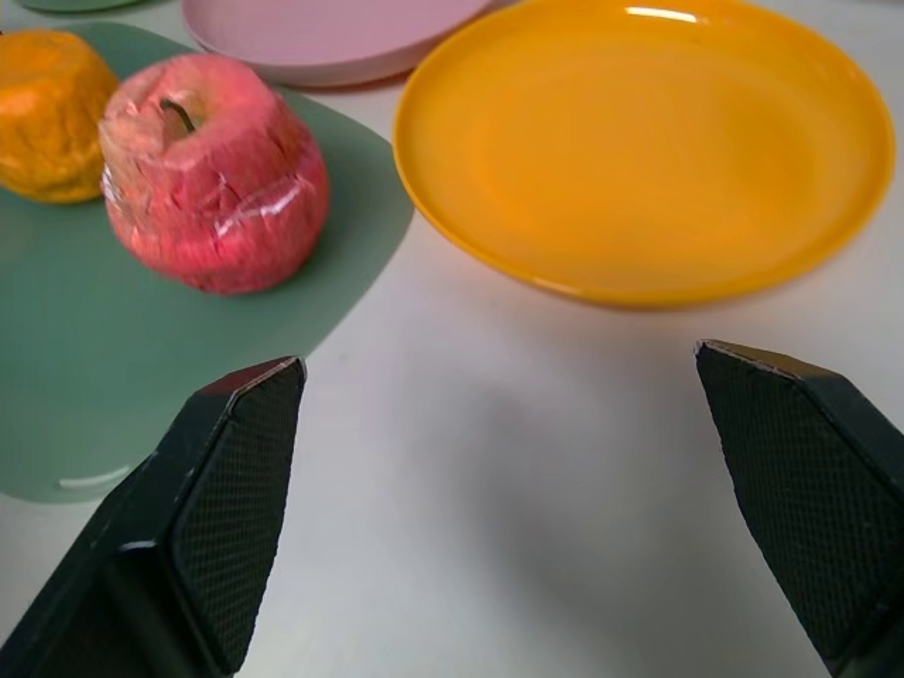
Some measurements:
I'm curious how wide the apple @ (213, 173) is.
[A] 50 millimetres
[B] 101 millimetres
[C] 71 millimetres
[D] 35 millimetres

[C] 71 millimetres

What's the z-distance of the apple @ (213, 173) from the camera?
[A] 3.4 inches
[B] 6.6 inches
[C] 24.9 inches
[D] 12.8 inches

[B] 6.6 inches

